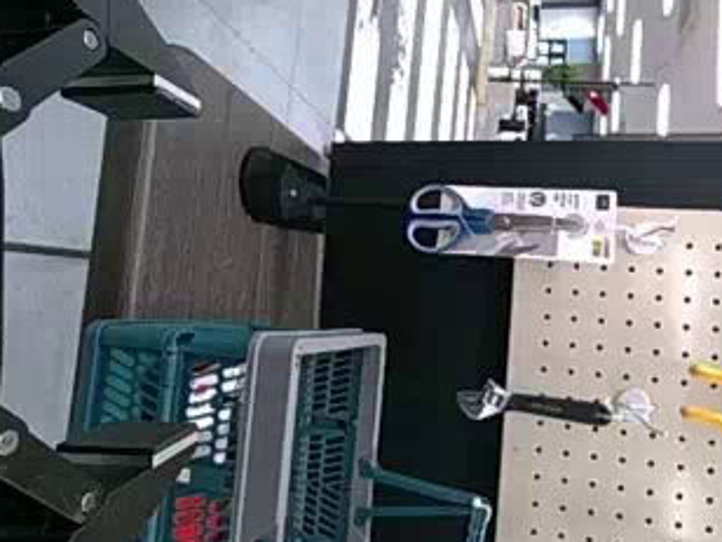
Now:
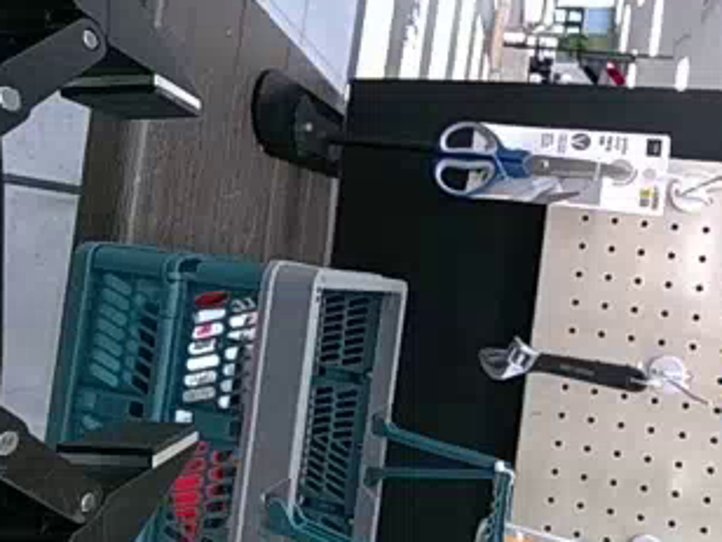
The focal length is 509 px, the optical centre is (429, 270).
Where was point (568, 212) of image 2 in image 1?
[532, 261]
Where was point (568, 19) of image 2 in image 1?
[551, 51]
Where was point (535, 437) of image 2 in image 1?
[515, 472]
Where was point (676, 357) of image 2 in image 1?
[640, 390]
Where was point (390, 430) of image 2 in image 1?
[376, 472]
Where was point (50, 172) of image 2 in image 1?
[49, 237]
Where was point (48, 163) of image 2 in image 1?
[47, 228]
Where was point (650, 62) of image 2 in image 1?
[632, 89]
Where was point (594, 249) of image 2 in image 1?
[559, 294]
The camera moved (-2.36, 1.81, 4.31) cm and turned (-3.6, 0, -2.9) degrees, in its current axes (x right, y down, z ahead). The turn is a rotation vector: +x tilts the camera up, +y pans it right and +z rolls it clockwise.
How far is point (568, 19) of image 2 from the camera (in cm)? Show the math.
In image 1: (551, 51)
Lens distortion: small
Without the rotation = (551, 51) rotated by (3.6, 0, 2.9) degrees = (567, 19)
Disparity in x = 567 - 568 = -1 px, too small to triangulate
Depth ≈ 452.2 cm
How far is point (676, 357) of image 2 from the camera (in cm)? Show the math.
In image 1: (640, 390)
Lens distortion: small
Without the rotation = (640, 390) rotated by (3.6, 0, 2.9) degrees = (632, 367)
Disparity in x = 632 - 676 = -44 px
Pixels from centre = 632 - 429 = 203 px
Depth = (focal length × move right - pixels from centre × move ahead) / disparity = (509 × (-2.36) - 203 × 4.31) / (-44) = (-1201.24 - 874.93) / (-44) = -2076.17 / (-44) = 47.2 cm
